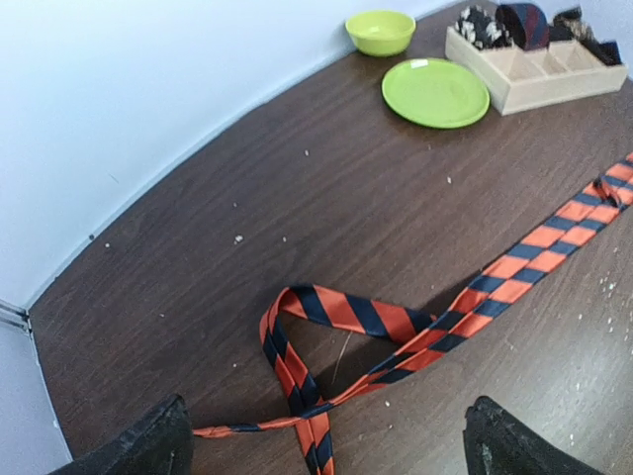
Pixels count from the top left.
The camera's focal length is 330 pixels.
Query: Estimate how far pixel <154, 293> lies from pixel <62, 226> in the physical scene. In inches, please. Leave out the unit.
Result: 8.1
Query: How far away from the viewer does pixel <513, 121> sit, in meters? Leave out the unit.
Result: 0.389
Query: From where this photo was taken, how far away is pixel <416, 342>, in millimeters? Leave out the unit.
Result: 271
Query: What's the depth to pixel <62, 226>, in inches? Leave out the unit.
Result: 15.3
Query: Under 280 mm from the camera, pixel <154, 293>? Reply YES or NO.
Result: NO
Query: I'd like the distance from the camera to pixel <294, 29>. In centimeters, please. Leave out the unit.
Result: 43.4
